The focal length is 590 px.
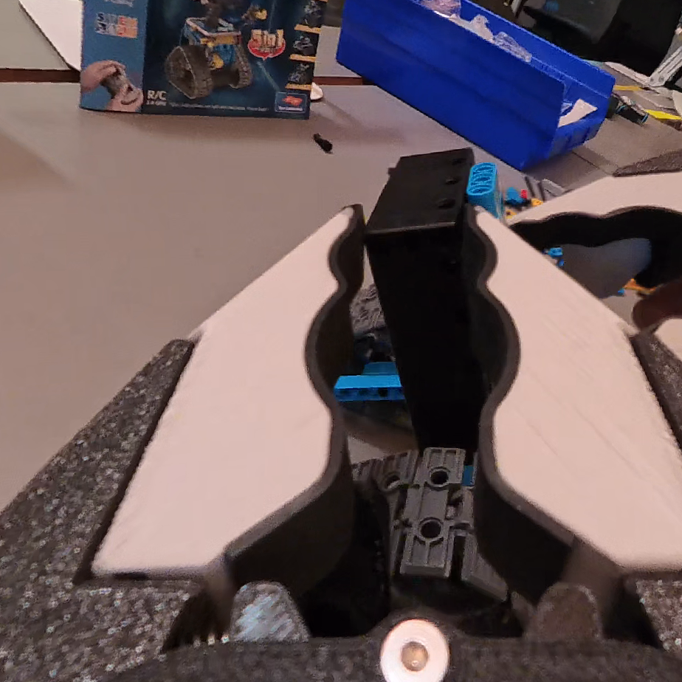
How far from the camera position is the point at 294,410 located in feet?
0.28

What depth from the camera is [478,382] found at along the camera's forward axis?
158mm

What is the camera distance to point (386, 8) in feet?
1.96

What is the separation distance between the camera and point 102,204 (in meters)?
0.34

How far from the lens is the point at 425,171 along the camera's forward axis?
154mm

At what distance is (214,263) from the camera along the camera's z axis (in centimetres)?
32.8

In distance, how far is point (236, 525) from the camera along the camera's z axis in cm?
7.1

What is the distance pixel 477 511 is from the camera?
0.260ft

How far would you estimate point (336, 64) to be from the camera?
0.67 meters
